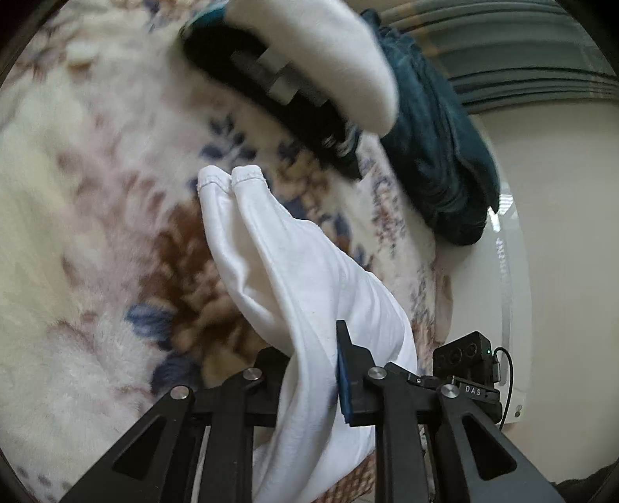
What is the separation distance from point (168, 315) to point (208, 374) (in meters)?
0.054

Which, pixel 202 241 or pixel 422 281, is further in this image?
pixel 422 281

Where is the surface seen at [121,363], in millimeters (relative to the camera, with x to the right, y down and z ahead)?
(-118, 68, 101)

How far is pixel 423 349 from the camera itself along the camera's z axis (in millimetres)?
603

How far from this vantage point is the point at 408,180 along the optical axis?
23.18 inches

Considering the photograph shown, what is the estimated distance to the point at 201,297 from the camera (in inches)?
6.23

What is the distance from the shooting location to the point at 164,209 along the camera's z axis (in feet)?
0.475

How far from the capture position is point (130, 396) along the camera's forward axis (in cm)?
9.8

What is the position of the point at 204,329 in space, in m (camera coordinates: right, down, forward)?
(-0.077, 0.056, 0.155)

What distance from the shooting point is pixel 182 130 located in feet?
0.523

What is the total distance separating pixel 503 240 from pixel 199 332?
127.5cm

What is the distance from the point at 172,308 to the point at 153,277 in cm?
2.4

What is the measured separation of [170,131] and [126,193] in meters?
0.066

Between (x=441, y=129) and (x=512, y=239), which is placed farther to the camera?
(x=512, y=239)

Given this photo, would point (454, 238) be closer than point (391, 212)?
No

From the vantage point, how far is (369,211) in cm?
41.5

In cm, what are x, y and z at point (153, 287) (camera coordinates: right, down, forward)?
(-10.3, 2.2, 13.1)

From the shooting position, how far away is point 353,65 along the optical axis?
194 millimetres

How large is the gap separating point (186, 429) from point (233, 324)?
0.420 feet

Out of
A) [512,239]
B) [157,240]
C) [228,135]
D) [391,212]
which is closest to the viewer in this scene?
[157,240]

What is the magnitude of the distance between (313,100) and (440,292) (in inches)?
33.39

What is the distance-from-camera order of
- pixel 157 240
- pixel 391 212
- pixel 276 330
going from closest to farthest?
pixel 276 330, pixel 157 240, pixel 391 212

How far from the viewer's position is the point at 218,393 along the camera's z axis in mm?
68
